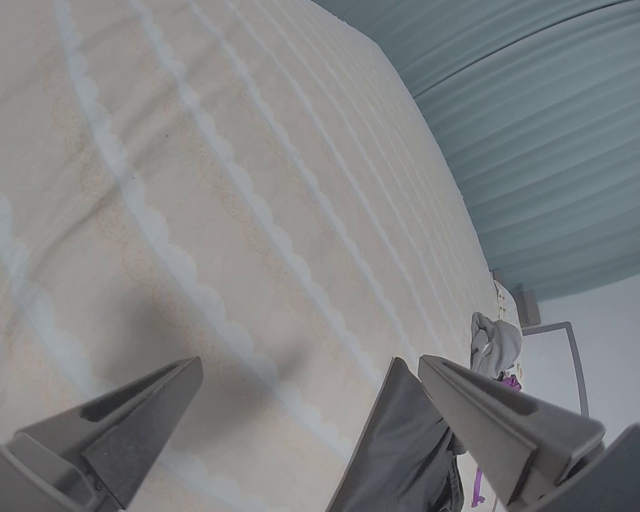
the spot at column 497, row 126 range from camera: 41 inches
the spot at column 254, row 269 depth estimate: 6 inches
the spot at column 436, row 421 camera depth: 10 inches
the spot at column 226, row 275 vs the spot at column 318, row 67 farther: The spot at column 318, row 67
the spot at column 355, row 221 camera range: 11 inches
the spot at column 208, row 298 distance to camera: 5 inches
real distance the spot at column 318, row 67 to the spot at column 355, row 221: 11 inches
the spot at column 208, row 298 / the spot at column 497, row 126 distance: 63 inches
